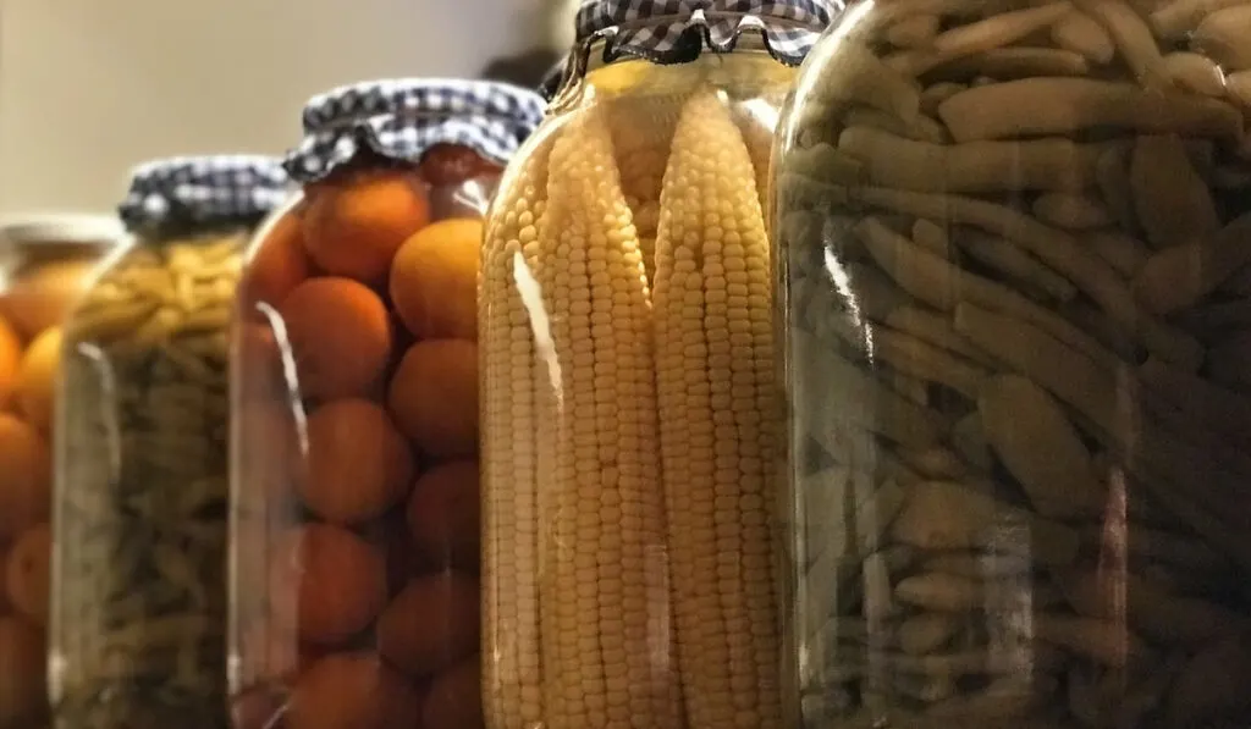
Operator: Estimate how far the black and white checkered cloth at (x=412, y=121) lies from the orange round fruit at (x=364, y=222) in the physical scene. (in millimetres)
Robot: 66 mm.
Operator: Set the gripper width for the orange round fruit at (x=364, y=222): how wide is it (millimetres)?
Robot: 61 mm.
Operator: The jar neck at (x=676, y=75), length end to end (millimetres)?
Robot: 99 mm.
